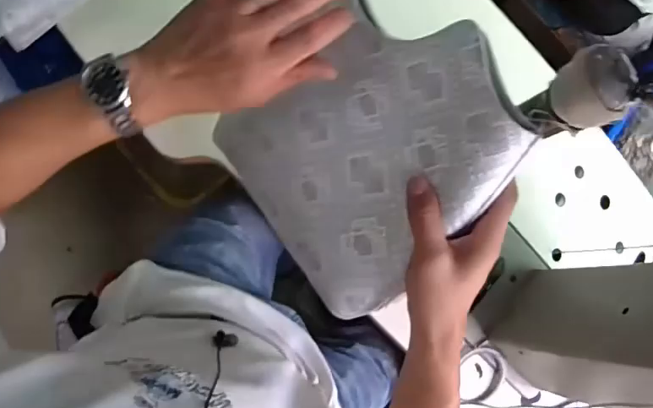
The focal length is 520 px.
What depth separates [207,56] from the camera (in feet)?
1.117

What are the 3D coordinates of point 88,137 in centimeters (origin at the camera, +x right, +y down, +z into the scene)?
(-17.7, -4.5, 35.7)

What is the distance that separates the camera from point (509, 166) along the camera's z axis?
1.246 ft

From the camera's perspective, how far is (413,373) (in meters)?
0.424

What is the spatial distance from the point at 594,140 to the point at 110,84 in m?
0.795

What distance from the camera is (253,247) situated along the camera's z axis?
73.8cm

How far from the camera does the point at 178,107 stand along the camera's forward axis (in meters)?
0.360

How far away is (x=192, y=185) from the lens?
1.079 m

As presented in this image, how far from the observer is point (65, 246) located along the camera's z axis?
136.5 cm

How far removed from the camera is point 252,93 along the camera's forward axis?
1.178 ft

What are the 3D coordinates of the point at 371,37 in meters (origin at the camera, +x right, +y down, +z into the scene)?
(0.040, -0.142, 0.430)

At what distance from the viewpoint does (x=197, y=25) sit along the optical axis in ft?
1.127

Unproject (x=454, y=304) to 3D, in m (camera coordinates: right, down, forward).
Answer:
(0.101, 0.082, 0.401)
